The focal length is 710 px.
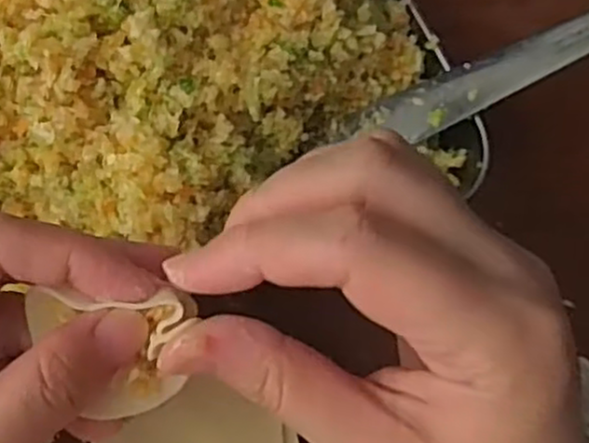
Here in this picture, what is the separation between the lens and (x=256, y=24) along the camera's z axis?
0.885 feet

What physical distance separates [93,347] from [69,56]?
0.11m

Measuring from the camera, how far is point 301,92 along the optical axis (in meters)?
0.28

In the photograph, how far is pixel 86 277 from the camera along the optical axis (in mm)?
180

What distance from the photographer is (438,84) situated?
29.6 cm

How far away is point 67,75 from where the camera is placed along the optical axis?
244 millimetres

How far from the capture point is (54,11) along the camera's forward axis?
9.36 inches

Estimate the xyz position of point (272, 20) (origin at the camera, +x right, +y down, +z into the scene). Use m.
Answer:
(-0.009, -0.077, 0.270)

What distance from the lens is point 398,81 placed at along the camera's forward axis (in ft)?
0.98

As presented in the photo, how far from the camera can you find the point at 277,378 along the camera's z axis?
18.8 centimetres

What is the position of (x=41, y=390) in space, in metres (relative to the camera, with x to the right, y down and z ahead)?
(-0.060, 0.040, 0.166)

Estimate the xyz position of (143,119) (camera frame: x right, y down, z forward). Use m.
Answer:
(-0.055, -0.037, 0.253)

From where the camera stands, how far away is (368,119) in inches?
11.66
